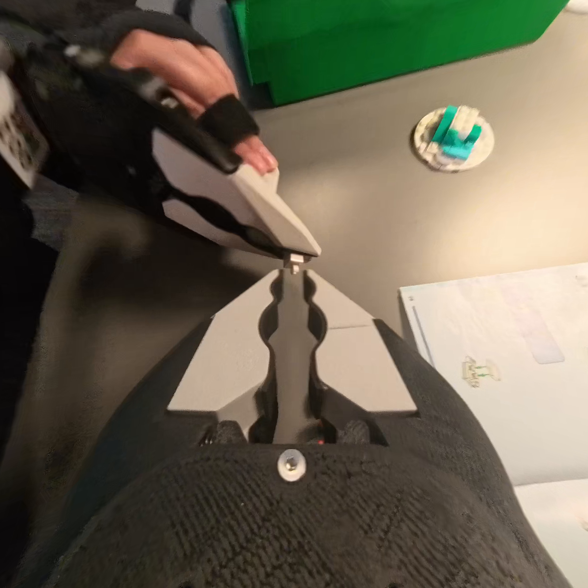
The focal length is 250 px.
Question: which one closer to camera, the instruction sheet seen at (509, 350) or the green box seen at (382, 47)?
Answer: The instruction sheet, I think.

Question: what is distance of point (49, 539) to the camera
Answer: Roughly 15.0 centimeters from the viewpoint.

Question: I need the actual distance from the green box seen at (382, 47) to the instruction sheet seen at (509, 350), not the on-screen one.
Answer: About 25.7 centimeters apart.

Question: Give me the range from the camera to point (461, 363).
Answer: Somewhere near 15.9 centimeters.

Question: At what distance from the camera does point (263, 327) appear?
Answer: It's roughly 9.5 centimeters from the lens.

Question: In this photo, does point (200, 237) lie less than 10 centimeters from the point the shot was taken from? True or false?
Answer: false

